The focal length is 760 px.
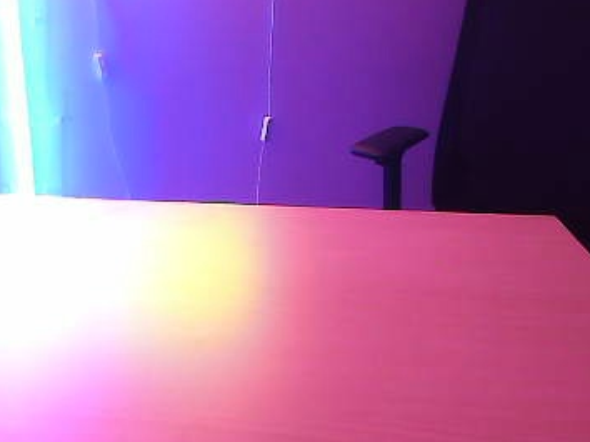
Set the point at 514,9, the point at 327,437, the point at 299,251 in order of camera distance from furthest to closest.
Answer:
the point at 514,9
the point at 299,251
the point at 327,437

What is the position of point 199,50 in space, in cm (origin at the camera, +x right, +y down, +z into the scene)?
(-22.9, -40.5, 182.3)

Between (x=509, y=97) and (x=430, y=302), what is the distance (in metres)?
1.114

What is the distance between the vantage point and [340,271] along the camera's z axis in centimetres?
60.0

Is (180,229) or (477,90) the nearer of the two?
(180,229)

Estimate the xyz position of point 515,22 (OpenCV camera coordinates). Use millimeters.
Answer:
(439, -394, 1562)

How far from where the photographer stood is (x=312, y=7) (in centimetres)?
179.3

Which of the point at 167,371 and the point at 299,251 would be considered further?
the point at 299,251

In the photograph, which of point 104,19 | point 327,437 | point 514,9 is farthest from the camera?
point 104,19

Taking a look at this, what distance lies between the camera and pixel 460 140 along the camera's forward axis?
1.629 meters

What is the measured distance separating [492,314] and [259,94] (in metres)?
1.384

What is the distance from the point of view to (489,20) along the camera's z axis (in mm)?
1585

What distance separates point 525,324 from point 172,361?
0.245m

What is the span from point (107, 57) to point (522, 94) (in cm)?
95.6

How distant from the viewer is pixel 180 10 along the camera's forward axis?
179.7 centimetres

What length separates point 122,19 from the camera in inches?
71.01

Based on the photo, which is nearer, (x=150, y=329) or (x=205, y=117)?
(x=150, y=329)

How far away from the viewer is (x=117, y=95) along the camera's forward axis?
1858 mm

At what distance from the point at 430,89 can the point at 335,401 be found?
150.6 cm

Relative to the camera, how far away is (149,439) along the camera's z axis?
1.273ft

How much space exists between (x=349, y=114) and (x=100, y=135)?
61.9 centimetres

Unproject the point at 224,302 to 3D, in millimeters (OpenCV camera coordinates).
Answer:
(-51, 58, 538)

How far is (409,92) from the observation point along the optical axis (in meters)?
1.850
